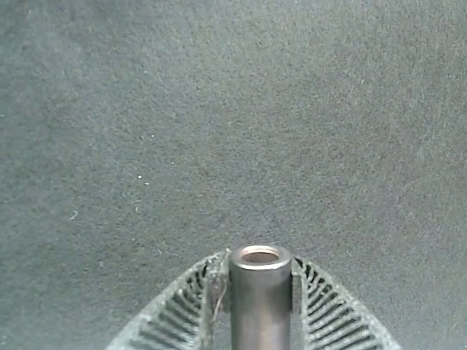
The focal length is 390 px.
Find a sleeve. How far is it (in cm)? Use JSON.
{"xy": [260, 318], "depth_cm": 12.1}
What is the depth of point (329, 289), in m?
0.112
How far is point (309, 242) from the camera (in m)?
0.198
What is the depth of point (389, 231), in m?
0.219
